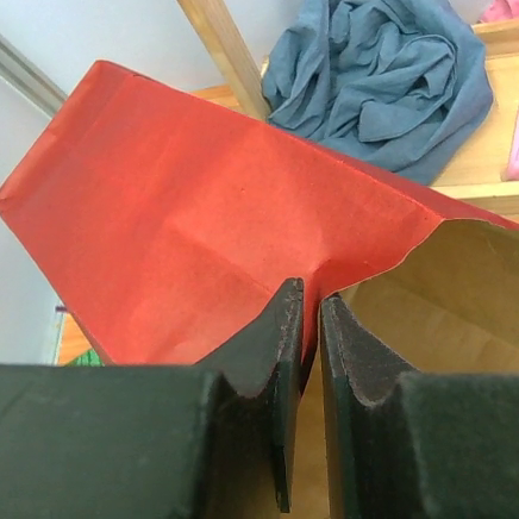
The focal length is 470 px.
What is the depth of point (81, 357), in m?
0.556
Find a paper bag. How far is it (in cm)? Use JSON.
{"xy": [163, 208], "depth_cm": 19.7}
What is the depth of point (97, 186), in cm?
22.4
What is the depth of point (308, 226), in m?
0.163
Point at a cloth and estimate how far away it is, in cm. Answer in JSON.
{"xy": [380, 79], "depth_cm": 50.3}
